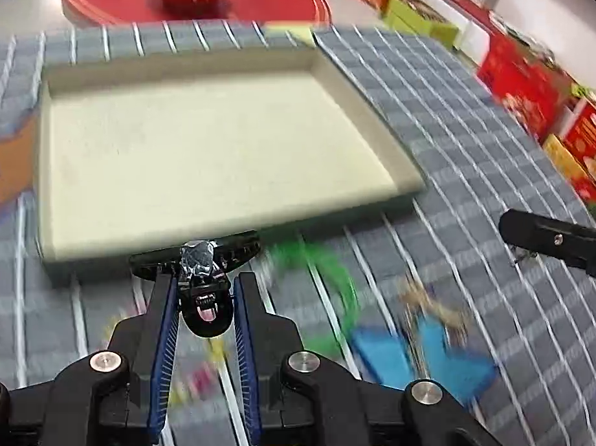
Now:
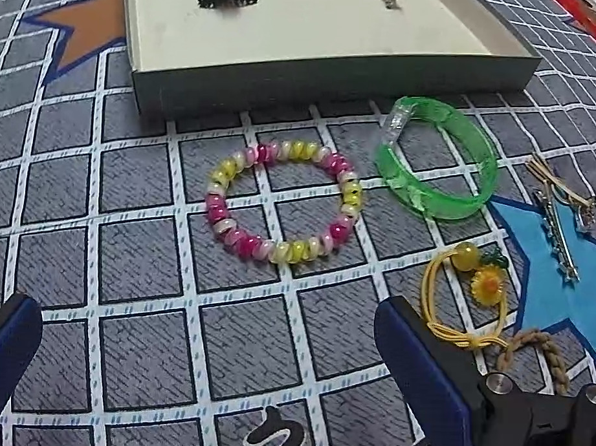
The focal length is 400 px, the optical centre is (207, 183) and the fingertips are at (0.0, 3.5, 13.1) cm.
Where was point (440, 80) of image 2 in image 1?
[320, 217]
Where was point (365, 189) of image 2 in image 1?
[231, 338]
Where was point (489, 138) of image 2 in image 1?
[360, 269]
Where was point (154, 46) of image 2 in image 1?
[64, 198]
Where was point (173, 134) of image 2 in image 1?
[76, 286]
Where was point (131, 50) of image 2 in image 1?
[41, 207]
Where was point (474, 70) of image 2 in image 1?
[352, 208]
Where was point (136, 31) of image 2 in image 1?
[48, 181]
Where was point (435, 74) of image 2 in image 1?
[315, 214]
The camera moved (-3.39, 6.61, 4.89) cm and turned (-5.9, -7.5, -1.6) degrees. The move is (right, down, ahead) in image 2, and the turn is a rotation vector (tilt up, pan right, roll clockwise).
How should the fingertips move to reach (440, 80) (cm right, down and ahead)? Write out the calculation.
Same point in image 1: (320, 217)
Lens distortion: too large to triangulate
Depth by eye ≈ 21.2 cm
Right of the camera ≈ 14.5 cm
Down from the camera ≈ -6.4 cm
Offset = (right, down, depth) − fingertips = (14.5, -6.4, 21.2) − (0.0, 3.5, 13.1) = (14.5, -9.9, 8.1) cm
Between the fingers? no
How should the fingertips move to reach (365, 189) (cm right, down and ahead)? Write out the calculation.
Same point in image 1: (231, 338)
Lens distortion: too large to triangulate
Depth by eye ≈ 18.2 cm
Right of the camera ≈ 7.6 cm
Down from the camera ≈ 0.3 cm
Offset = (right, down, depth) − fingertips = (7.6, 0.3, 18.2) − (0.0, 3.5, 13.1) = (7.6, -3.2, 5.1) cm
Between the fingers? no
